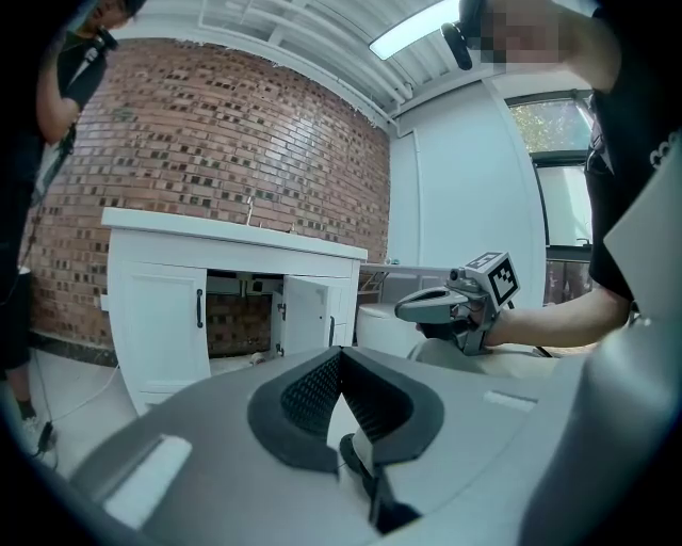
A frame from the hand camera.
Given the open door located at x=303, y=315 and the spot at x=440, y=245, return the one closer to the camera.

The open door located at x=303, y=315.

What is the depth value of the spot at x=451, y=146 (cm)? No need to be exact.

Roughly 114 cm.

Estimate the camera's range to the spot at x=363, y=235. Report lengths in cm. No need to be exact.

Roughly 149 cm.

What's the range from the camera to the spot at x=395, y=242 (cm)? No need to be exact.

Roughly 163 cm.

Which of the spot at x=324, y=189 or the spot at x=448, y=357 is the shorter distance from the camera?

The spot at x=448, y=357.

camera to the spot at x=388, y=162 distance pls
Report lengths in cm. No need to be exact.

Roughly 170 cm.

